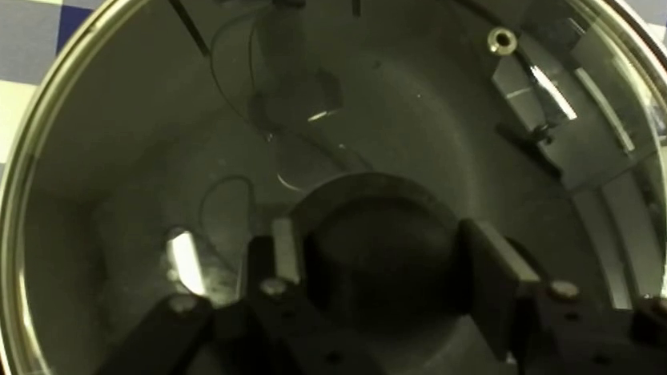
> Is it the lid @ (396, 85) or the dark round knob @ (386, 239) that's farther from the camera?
The lid
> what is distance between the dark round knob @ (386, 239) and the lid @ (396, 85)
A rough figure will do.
3 in
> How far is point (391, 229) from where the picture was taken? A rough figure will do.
6 in
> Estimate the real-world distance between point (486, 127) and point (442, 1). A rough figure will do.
2 in
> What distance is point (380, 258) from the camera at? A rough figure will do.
6 in
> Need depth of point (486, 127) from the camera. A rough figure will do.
9 in
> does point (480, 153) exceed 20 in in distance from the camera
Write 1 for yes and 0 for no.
0
